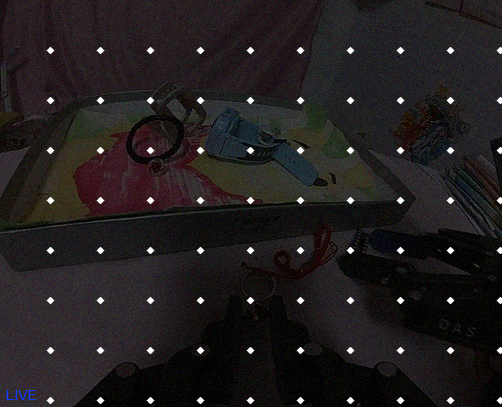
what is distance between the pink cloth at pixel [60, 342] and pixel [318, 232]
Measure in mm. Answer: 178 mm.
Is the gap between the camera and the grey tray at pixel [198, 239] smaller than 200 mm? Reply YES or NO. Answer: YES.
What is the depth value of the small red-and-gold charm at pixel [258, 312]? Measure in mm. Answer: 118 mm.
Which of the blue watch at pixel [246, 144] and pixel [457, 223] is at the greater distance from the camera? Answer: Pixel [457, 223].
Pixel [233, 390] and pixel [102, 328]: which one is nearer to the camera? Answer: Pixel [233, 390].
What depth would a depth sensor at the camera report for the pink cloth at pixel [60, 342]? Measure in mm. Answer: 80 mm.
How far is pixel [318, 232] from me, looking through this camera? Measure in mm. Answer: 170 mm.
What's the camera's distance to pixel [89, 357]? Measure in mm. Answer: 80 mm.
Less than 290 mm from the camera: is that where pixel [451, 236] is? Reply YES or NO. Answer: YES.
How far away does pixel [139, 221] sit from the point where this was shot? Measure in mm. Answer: 110 mm.
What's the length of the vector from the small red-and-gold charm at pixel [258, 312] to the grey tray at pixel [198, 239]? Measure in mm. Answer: 53 mm.
